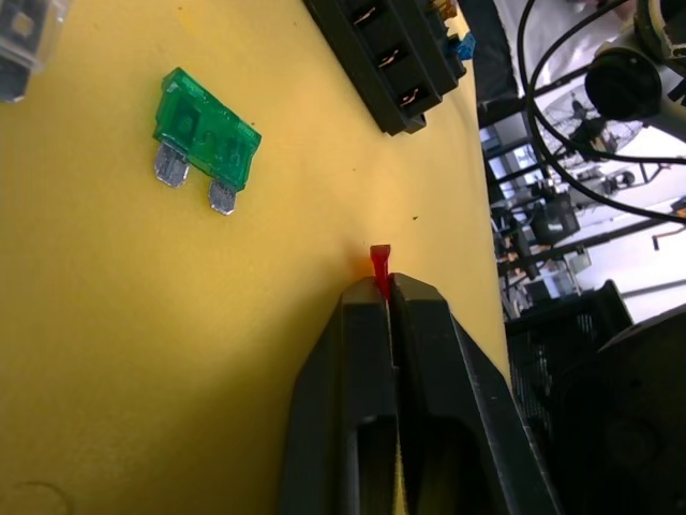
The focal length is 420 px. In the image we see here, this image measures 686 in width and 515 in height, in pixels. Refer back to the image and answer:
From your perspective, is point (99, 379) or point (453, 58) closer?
point (99, 379)

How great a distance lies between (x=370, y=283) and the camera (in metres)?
0.100

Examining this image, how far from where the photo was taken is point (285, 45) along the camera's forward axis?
0.115 metres

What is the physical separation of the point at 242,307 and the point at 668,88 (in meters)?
0.397

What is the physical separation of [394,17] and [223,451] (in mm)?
128

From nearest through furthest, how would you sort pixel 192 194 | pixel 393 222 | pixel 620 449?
1. pixel 192 194
2. pixel 393 222
3. pixel 620 449

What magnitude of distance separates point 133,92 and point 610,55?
400mm

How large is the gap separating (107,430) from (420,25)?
0.446 ft

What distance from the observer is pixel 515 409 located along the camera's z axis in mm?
61

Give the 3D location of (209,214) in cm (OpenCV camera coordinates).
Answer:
(-2.3, -0.7, 7.6)

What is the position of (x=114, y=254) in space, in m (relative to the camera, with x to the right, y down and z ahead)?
(-0.032, 0.000, 0.060)

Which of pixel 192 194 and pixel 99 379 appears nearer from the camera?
pixel 99 379

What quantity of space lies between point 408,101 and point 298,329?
0.323 ft

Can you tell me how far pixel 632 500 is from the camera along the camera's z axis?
0.204 metres

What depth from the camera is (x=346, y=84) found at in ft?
0.460

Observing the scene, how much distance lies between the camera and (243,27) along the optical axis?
0.103 meters

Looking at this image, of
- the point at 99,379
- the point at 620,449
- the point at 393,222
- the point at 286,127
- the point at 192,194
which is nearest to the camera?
the point at 99,379

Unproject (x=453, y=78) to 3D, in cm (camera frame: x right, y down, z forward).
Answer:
(4.0, -6.0, 14.5)

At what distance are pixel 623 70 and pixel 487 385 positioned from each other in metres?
0.379

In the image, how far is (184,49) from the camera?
85 mm

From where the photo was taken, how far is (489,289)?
209 millimetres

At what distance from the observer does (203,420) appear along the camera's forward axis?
62 millimetres
